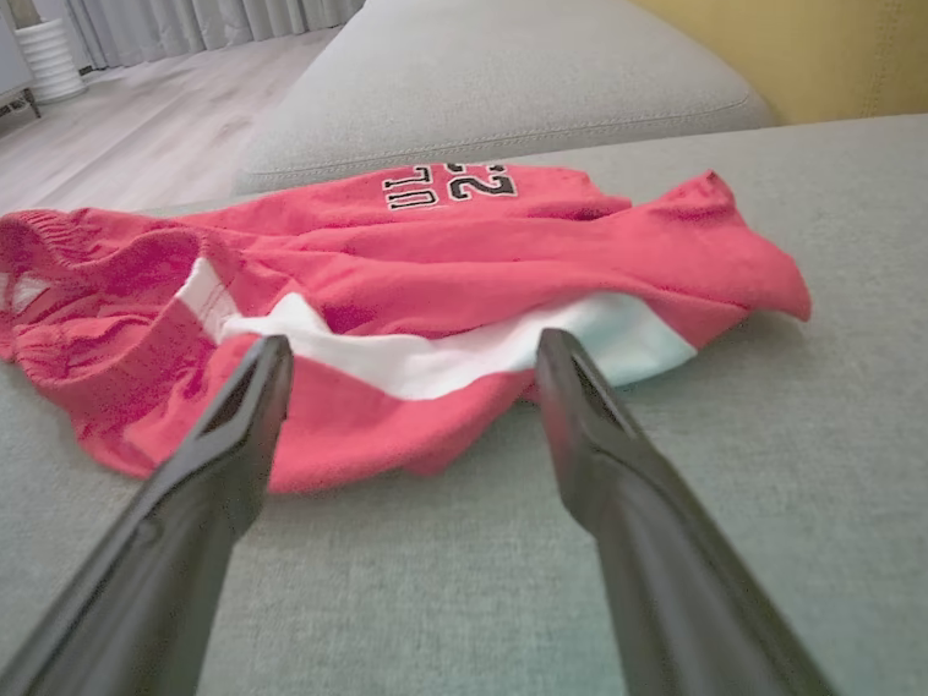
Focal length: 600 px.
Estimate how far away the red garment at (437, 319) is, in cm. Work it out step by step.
True span ≈ 27.6 cm
Edges: (22, 367), (800, 278)
Span in pixels = √((800 − 22)² + (367 − 278)²) = 783 px
Depth = focal length × true span ÷ span in pixels = 600 × 27.6 ÷ 783 = 21.1 cm
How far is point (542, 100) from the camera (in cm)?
58.8
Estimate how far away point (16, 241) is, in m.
0.290
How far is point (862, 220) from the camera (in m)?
0.267
